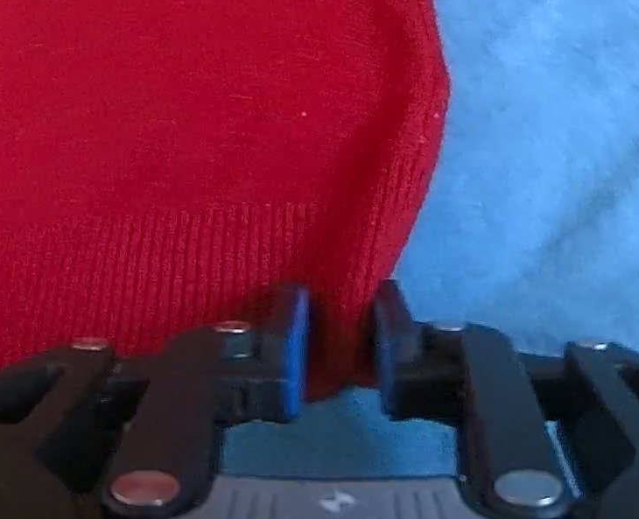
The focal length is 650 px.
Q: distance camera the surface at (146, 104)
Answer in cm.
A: The surface at (146, 104) sits about 17.6 cm away.
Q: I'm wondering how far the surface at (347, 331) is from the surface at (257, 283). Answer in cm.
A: That's roughly 2.3 cm.
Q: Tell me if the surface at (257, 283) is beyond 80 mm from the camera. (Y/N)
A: Y
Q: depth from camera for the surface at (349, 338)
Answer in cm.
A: Close to 12.7 cm.
